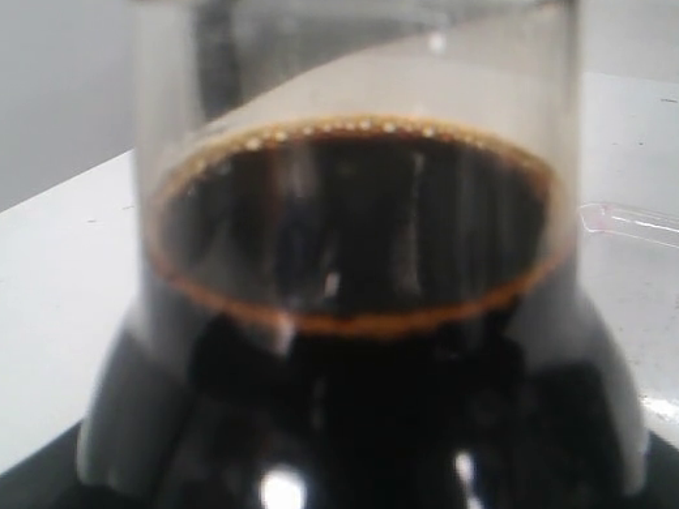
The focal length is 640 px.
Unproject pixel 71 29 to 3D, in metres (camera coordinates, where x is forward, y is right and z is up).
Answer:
(0.487, -0.202, 0.170)

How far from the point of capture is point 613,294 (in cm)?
34.6

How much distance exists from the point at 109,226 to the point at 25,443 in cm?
18.2

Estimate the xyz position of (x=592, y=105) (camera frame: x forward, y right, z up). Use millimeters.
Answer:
(567, 225, 133)

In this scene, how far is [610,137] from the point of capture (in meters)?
0.505

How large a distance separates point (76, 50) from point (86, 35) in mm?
15

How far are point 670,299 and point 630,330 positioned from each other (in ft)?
0.125

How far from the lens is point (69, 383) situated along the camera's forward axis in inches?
12.36

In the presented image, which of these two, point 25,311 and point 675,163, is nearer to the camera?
point 25,311

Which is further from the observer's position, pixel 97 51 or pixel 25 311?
pixel 97 51

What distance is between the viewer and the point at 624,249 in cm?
37.9

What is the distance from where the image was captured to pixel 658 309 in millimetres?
333

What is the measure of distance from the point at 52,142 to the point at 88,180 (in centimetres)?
4.1

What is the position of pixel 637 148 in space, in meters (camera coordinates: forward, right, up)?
(0.486, 0.227, 0.081)

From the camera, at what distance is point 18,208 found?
1.525 ft

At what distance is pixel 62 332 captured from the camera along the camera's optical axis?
0.345 meters

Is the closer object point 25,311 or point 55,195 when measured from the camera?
point 25,311

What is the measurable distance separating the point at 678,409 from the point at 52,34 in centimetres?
46.7

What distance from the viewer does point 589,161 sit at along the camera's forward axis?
1.545ft

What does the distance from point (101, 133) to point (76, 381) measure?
281 mm

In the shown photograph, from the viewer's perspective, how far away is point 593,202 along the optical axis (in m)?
0.421
